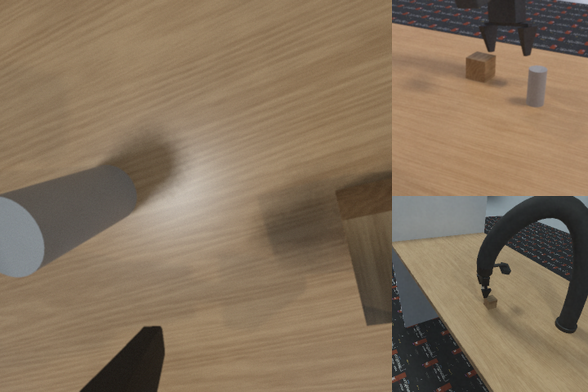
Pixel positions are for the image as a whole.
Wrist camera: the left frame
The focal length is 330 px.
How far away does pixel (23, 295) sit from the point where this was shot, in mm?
About 236 mm.
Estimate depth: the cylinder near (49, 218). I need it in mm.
Depth: 132 mm.
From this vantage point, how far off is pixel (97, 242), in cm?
Roughly 20.5 cm.
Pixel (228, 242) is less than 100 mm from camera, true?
no
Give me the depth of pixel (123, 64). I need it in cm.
Somewhere near 17.1 cm.
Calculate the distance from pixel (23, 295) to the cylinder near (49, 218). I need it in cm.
13.2 cm or so.
